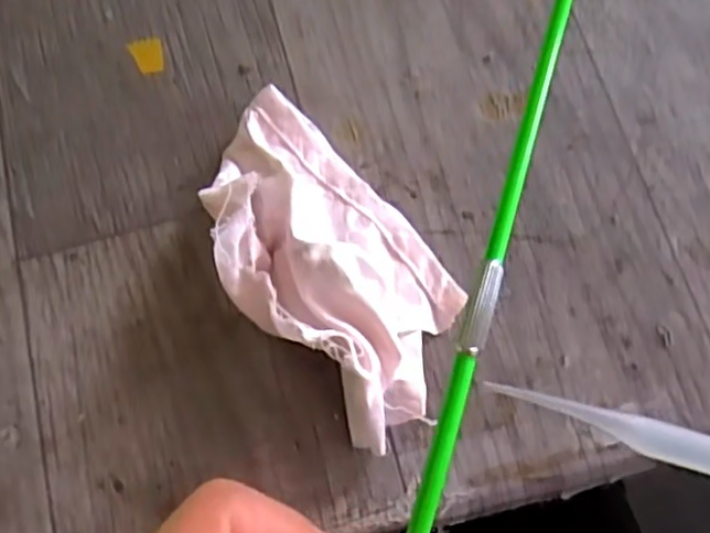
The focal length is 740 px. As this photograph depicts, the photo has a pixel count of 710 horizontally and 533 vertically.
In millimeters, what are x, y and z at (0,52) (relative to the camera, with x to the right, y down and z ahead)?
(-156, -95, 328)

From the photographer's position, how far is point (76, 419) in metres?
0.277

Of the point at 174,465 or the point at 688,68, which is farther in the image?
the point at 688,68

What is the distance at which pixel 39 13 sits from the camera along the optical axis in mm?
333

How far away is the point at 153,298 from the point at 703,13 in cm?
26.0

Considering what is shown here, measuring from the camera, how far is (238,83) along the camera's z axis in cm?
31.7

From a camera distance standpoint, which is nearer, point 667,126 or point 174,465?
point 174,465

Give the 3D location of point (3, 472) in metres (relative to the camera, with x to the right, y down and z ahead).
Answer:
(-0.128, 0.075, 0.271)

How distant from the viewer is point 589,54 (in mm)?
315

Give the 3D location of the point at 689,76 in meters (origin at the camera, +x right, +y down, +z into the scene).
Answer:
(0.140, -0.079, 0.311)

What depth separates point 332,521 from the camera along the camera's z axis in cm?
26.1

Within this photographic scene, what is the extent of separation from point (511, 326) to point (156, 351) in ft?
0.444

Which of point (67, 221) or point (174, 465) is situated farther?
point (67, 221)

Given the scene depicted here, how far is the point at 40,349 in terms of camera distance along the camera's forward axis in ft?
0.936

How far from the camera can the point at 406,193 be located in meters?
0.299

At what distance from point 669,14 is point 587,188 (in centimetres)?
9.1

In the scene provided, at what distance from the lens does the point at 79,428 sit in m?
0.275

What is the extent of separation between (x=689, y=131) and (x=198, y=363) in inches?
8.54

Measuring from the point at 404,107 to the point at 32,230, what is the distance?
0.525 feet

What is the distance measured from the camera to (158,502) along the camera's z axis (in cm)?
26.5

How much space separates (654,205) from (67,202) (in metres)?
0.236
